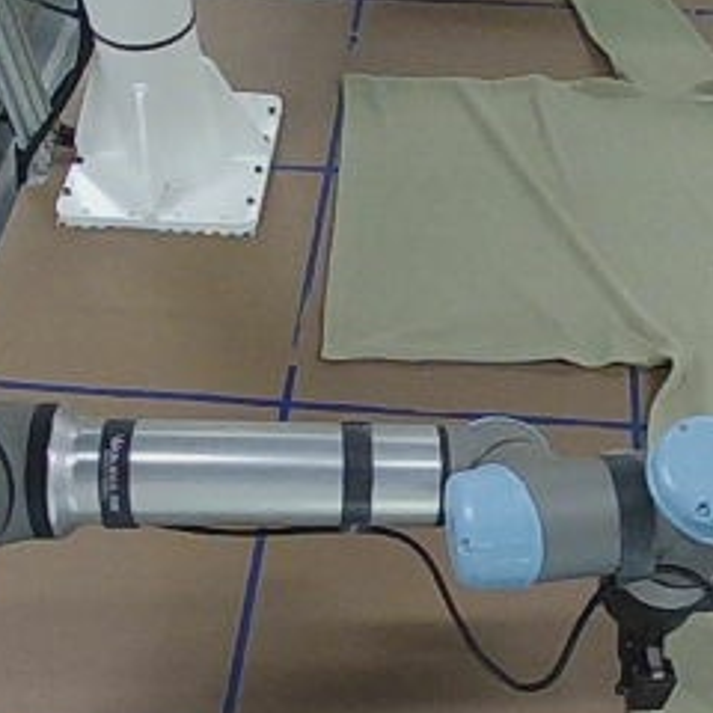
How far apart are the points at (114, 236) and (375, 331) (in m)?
0.376
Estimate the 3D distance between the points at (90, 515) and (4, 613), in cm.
42.1
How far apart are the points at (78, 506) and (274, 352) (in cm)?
57.9
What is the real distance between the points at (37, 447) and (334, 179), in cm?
82.6
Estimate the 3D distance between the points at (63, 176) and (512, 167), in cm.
59.6
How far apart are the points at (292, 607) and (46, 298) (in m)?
0.531
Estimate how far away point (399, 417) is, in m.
1.240
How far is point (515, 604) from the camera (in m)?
1.107
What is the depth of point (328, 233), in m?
1.406
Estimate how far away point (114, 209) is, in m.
1.412
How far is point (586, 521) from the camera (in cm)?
64.9
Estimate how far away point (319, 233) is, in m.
1.407
